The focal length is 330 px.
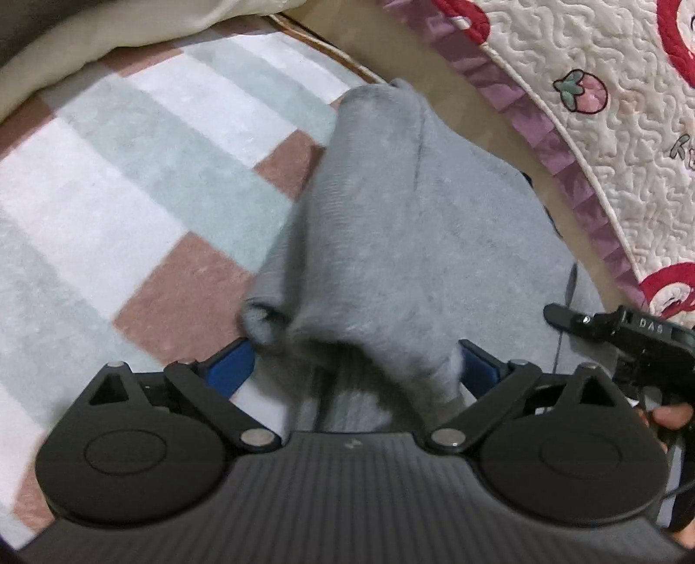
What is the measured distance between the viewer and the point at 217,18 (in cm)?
19.6

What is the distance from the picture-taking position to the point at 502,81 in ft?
1.04

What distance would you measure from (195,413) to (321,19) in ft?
1.50

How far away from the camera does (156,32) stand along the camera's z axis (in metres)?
0.16

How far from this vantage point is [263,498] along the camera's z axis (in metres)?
0.04

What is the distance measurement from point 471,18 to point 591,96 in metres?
0.18

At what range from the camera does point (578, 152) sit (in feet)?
1.09

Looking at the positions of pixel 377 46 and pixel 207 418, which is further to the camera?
pixel 377 46

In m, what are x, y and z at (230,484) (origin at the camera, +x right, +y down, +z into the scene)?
(-0.021, 0.038, 0.046)

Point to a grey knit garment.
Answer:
(413, 243)

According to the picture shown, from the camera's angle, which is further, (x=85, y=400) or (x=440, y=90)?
(x=440, y=90)

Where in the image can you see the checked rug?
(130, 195)

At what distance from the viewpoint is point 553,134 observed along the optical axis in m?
0.33

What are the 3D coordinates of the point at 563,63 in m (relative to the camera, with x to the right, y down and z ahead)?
(0.261, -0.250, 0.265)

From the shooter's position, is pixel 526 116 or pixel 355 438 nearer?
pixel 355 438

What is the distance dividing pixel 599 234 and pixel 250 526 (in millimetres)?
548

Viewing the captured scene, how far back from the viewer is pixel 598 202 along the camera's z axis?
14.15 inches

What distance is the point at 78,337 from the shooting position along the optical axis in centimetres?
11.3

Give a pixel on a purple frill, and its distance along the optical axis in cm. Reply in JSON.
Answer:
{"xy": [549, 145], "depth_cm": 34.5}

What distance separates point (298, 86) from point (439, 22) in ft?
0.63
